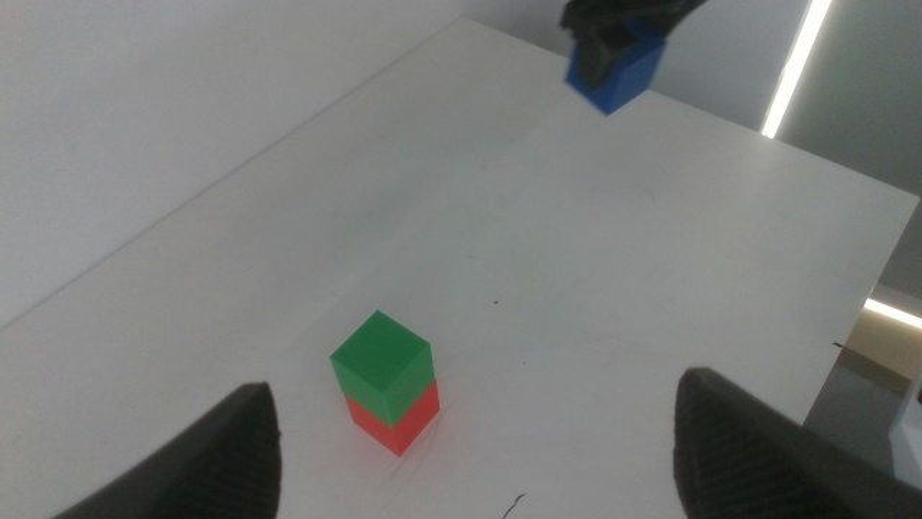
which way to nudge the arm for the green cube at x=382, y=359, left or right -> left
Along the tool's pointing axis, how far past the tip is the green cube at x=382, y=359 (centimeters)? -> 28 centimetres
